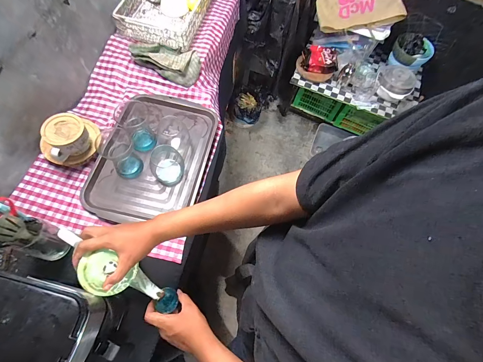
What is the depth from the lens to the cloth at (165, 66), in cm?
88.0
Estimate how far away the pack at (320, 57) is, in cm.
147.6
